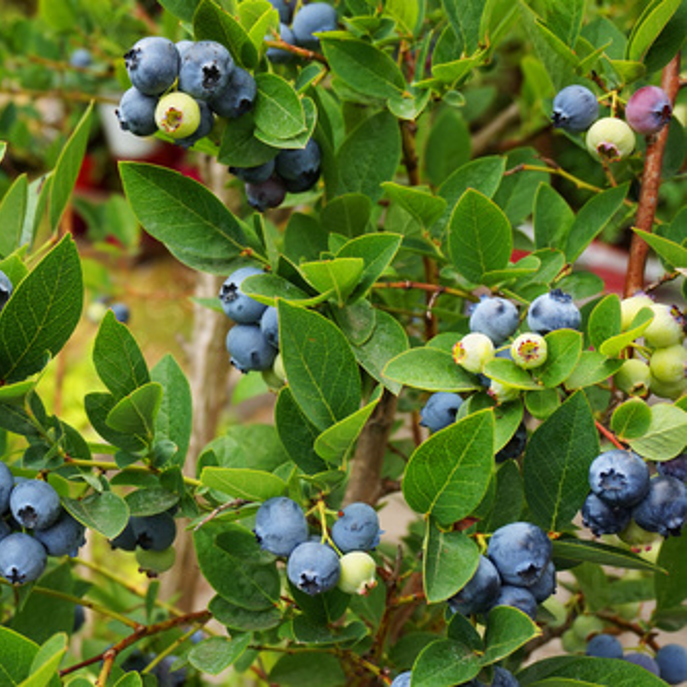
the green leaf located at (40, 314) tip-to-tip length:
4.4 cm
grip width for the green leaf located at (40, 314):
2.0 cm
